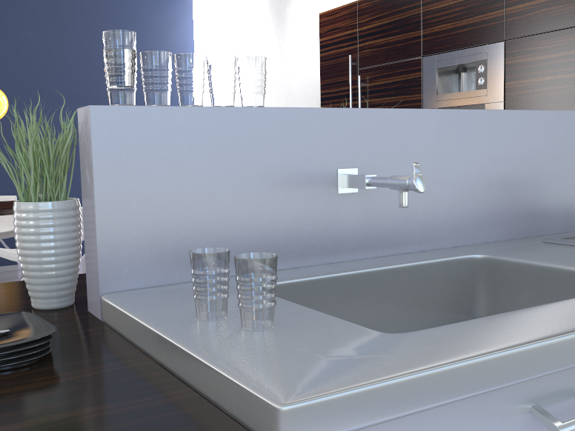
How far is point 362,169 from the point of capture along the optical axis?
1703 mm

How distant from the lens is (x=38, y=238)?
142cm

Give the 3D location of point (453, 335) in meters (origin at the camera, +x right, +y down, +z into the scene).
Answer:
(0.25, 0.18, 1.01)

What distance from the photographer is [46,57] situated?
729 cm

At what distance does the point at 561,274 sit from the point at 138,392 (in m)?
1.08

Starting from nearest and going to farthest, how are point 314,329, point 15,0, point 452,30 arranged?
point 314,329, point 452,30, point 15,0

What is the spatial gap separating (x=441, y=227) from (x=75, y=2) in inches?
264

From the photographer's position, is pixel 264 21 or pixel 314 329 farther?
pixel 264 21

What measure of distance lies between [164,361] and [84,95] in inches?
277

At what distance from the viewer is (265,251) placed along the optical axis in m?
1.57

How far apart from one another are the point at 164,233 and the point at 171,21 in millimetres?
7140

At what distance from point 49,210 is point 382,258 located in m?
0.84

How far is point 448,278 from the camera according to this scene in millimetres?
1742

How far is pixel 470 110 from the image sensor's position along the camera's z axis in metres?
1.89

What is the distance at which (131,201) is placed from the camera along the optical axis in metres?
1.38

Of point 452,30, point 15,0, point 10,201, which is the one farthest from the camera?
point 15,0

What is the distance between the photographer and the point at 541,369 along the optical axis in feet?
3.22

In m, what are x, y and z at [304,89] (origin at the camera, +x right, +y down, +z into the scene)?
(0.18, -1.28, 6.72)

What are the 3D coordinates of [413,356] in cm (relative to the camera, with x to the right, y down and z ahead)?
(17, 19, 91)

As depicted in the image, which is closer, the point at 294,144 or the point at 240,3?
the point at 294,144

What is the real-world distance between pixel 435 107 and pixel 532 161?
316 cm

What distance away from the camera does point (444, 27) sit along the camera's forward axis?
16.3 feet

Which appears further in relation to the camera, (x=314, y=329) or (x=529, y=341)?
(x=314, y=329)
